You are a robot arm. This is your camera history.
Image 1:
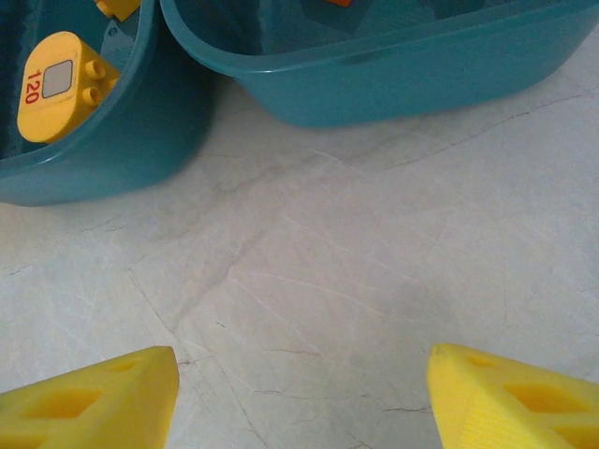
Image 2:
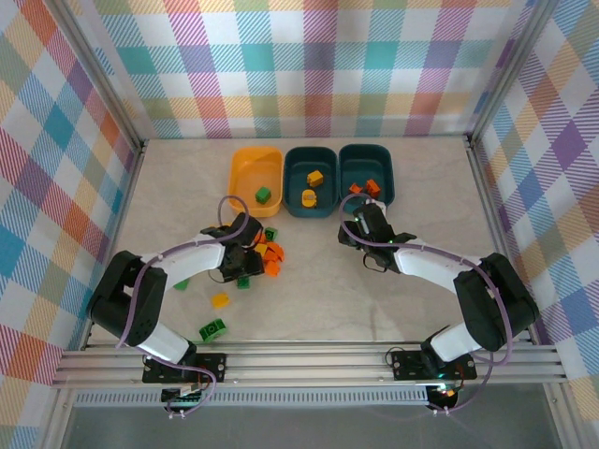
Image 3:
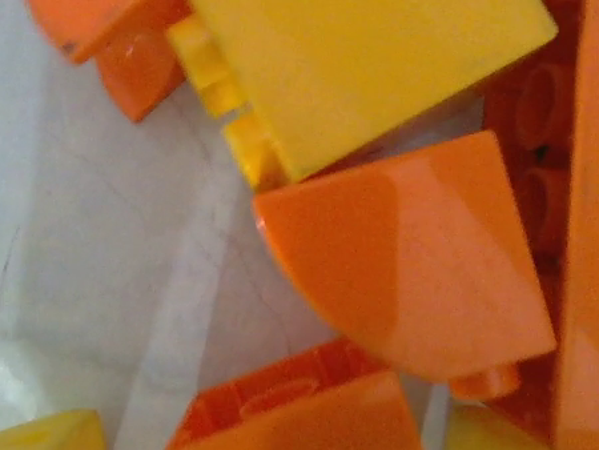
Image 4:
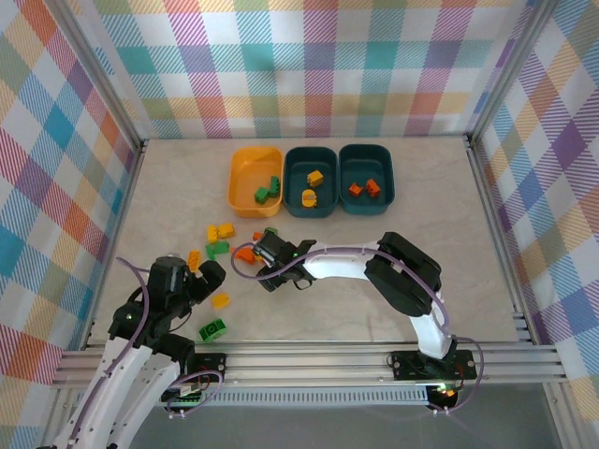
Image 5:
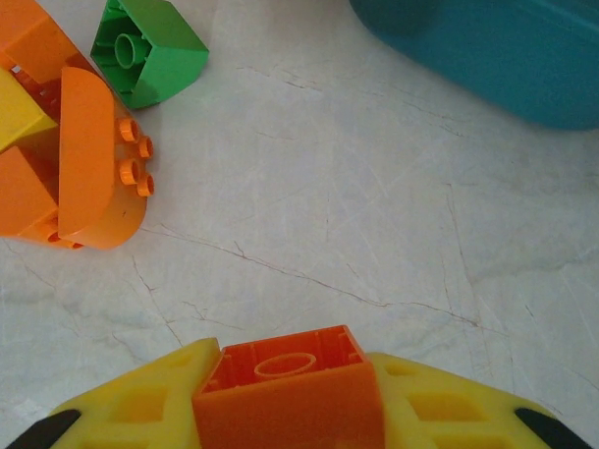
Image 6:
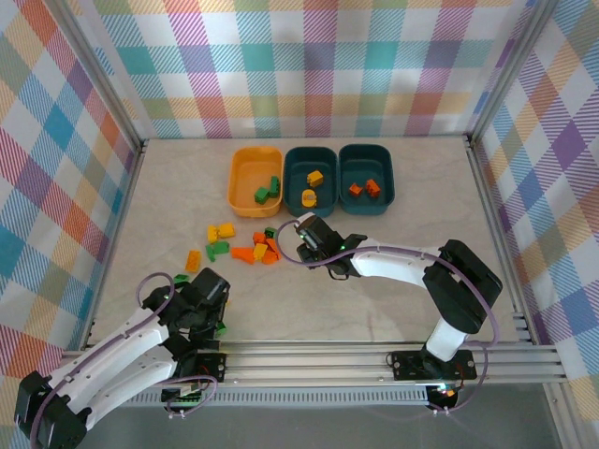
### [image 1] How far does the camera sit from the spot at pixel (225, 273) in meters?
0.172 meters

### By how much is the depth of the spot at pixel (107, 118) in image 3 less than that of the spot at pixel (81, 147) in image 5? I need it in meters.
0.035 meters

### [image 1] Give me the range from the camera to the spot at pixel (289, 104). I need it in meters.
0.142 meters

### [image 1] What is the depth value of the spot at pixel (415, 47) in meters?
0.100 meters

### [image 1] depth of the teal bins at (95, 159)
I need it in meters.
0.141 meters

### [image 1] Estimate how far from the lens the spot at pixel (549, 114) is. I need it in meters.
0.146 meters

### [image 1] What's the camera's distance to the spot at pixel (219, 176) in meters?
0.185 meters

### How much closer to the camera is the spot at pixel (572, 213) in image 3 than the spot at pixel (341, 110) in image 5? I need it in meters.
0.104 meters

